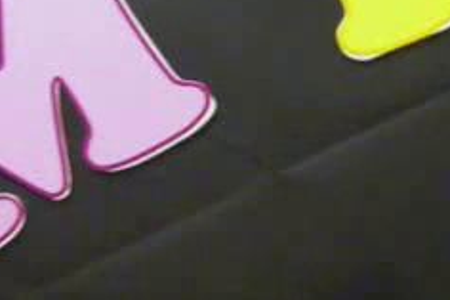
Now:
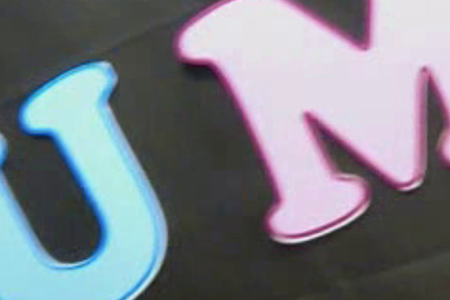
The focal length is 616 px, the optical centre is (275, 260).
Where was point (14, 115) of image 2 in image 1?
out of view
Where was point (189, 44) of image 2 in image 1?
out of view
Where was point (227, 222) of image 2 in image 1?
out of view
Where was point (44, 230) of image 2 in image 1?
out of view
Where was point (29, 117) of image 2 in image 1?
out of view
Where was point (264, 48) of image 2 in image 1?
out of view
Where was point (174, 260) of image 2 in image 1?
out of view
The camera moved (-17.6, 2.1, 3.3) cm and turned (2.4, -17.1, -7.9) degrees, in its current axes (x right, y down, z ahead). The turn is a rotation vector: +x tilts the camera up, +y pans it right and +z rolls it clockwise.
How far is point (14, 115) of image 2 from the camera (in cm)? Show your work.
Same point in image 1: out of view, so can't triangulate
Depth ≈ 68.8 cm
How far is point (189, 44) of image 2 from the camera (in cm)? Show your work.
Same point in image 1: out of view, so can't triangulate
Depth ≈ 62.4 cm
